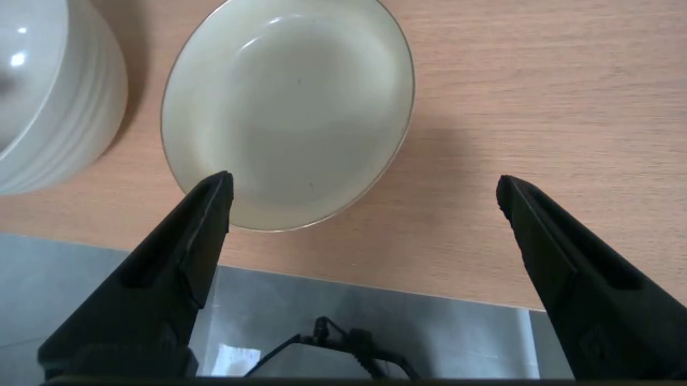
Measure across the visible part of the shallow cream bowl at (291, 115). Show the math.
Actual size ≈ 13.5 cm
Endpoints: (161, 115), (410, 115)
Size in pixels = 410 − 161 = 249 px
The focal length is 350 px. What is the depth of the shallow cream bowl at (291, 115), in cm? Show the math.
Depth = focal length × actual size ÷ size in pixels = 350 × 13.5 ÷ 249 = 19.0 cm
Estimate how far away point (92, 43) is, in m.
0.179
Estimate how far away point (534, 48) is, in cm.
17.9
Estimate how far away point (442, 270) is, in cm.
16.3
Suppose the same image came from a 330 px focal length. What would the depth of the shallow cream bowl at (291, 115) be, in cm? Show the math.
Depth = focal length × actual size ÷ size in pixels = 330 × 13.5 ÷ 249 = 17.9 cm
